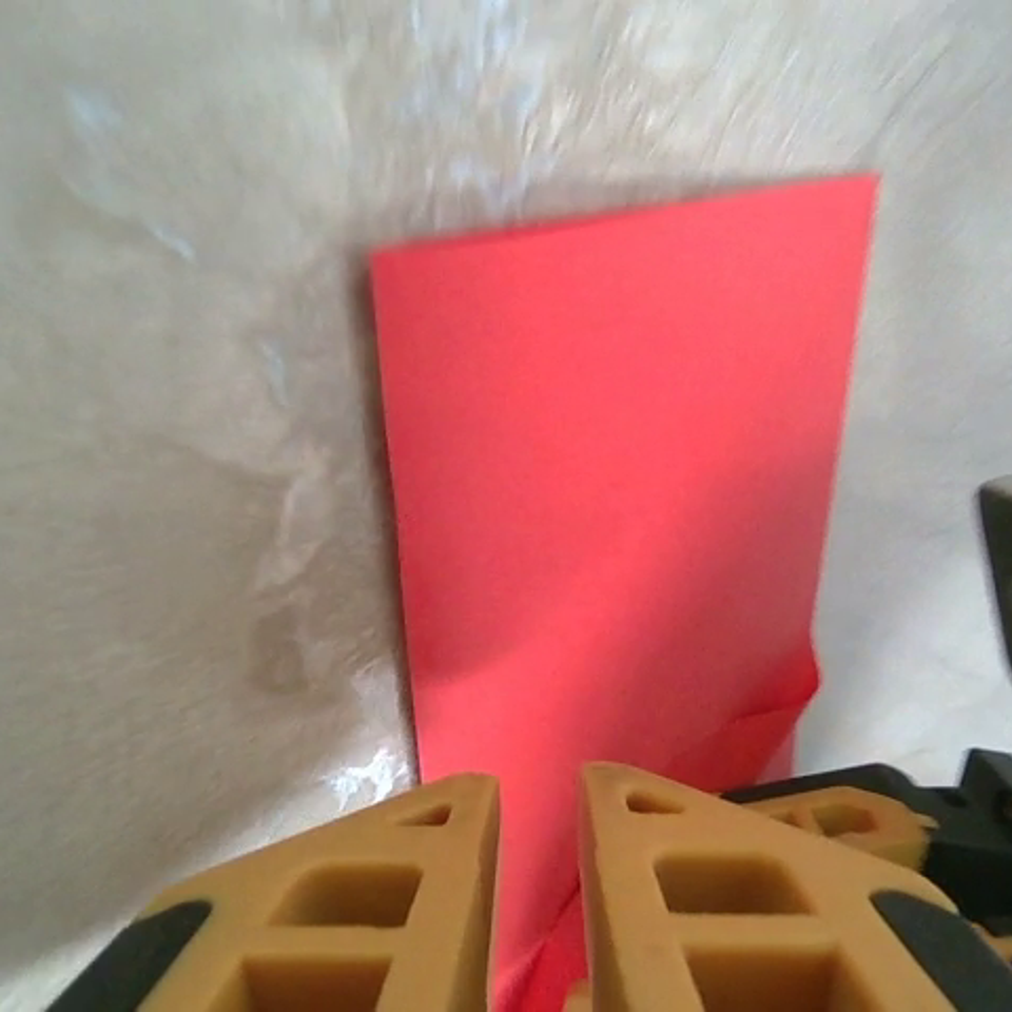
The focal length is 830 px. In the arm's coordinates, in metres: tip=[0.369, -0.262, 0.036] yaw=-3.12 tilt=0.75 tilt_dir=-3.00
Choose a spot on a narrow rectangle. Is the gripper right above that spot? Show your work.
Narrow rectangle: at (620, 485)
Where the gripper would land: (436, 727)
Offset right in the image ≈ 0.033 m
Offset up in the image ≈ 0.025 m
Image right, in the arm's axes = (cos(yaw), sin(yaw)) = (cos(-3.12), sin(-3.12)) = (-1.000, -0.022)
Image up, in the arm's axes = (-sin(yaw), cos(yaw)) = (0.022, -1.000)
Move = offset right · image right + offset up · image up = 0.033 · (-1.000, -0.022) + 0.025 · (0.022, -1.000) = (-0.032, -0.026) m
Goal = tip + move = (0.369, -0.262) + (-0.032, -0.026) = (0.337, -0.288) m
Length of the move = √((-0.032)² + (-0.026)²) = 0.041 m
Lined up (within 0.02 m)? 0.041 ≥ 0.02, so no
